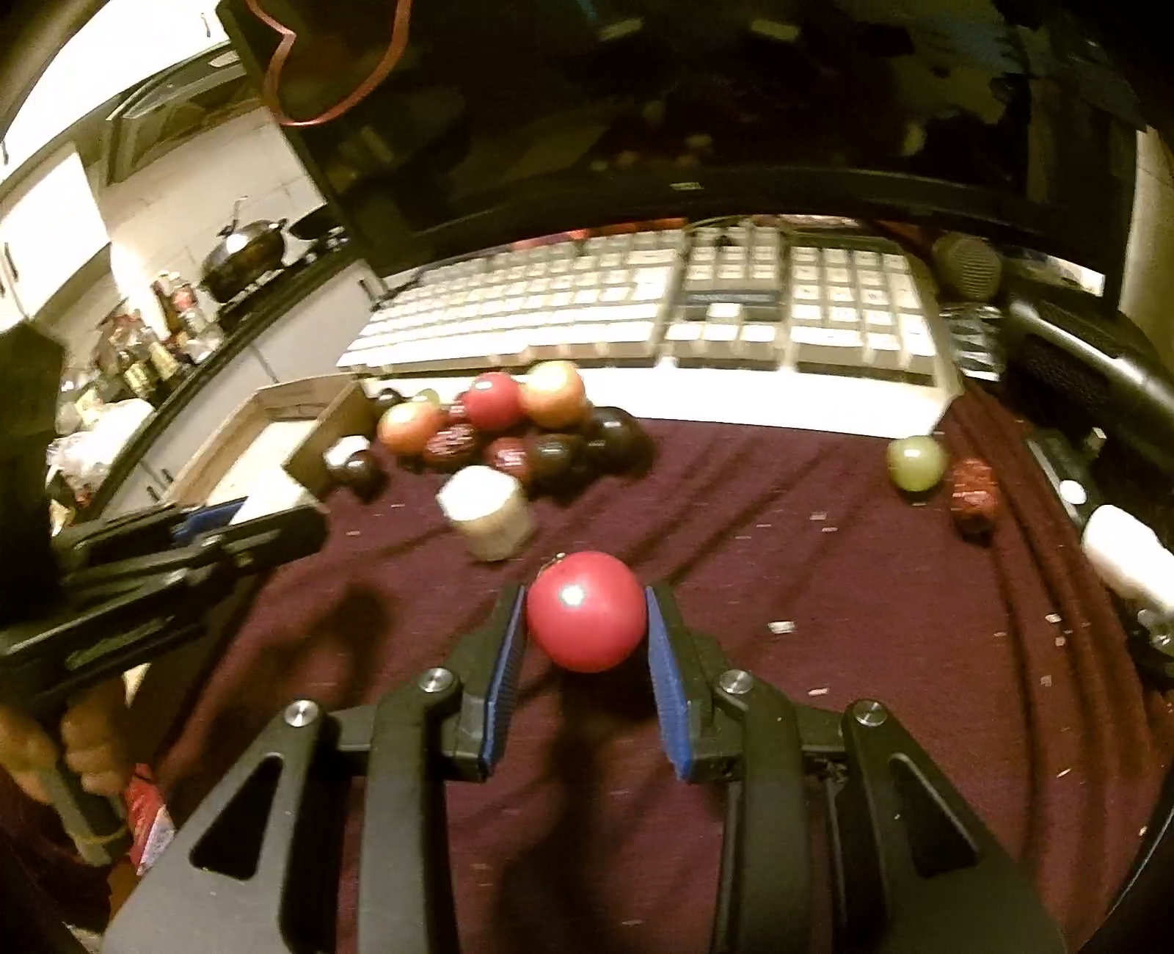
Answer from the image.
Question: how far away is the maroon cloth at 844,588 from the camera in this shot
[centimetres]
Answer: 12.6 centimetres from the camera.

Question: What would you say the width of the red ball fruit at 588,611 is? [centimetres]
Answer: It measures about 3.0 centimetres.

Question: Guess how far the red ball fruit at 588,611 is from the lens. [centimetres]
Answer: Roughly 10.6 centimetres.

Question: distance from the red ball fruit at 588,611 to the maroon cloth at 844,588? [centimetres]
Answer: Close to 8.6 centimetres.

